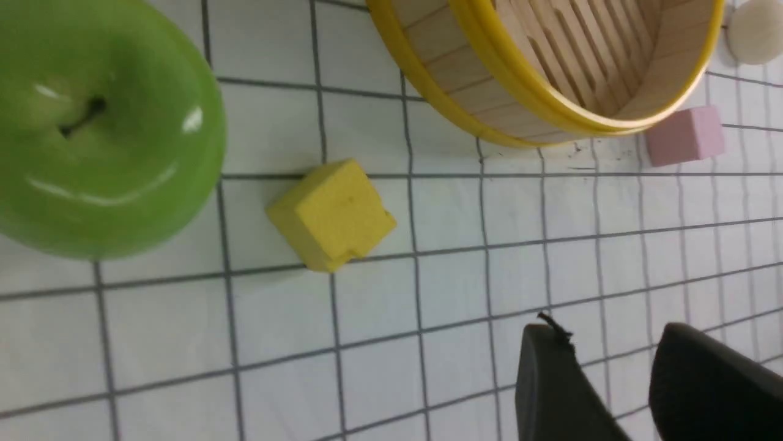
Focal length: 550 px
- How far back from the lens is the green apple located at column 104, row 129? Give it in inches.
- It's 5.8 inches away.
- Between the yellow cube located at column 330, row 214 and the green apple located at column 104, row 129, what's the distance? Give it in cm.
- Straight line: 9.0 centimeters.
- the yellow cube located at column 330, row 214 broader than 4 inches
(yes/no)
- No.
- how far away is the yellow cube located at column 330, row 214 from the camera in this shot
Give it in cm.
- I'd say 21.8 centimeters.
